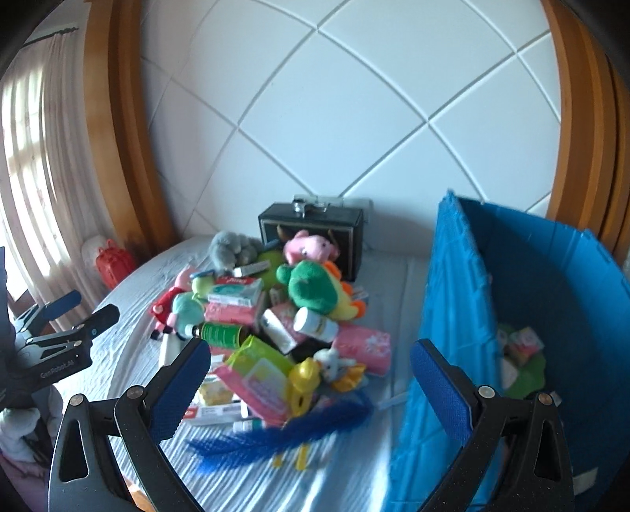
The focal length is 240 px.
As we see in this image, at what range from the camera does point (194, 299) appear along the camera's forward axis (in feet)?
1.546

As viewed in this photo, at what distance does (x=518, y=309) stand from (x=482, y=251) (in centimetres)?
18.1

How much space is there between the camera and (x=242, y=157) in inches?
29.31

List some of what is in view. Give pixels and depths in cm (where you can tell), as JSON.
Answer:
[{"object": "bin", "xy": [524, 299]}, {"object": "yellow duck", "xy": [303, 378], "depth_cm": 34.8}, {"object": "blue feather", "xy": [284, 437], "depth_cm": 30.4}]

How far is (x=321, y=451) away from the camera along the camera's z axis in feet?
0.954

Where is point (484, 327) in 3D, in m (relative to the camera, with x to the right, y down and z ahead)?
(0.123, 0.045, 0.137)

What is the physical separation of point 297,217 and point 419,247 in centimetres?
39.6

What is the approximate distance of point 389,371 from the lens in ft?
1.311

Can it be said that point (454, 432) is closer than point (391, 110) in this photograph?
Yes

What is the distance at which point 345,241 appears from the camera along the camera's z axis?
0.553 metres

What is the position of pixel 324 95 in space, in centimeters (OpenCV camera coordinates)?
(3.3, -46.3, 54.5)

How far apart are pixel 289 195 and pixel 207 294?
1.446ft

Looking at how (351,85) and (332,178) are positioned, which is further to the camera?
(332,178)

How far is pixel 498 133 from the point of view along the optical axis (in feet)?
1.374

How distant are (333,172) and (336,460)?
27.27 inches

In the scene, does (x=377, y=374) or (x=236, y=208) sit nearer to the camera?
(x=377, y=374)

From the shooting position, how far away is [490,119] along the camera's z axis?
1.341 ft

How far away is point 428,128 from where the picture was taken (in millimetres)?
501
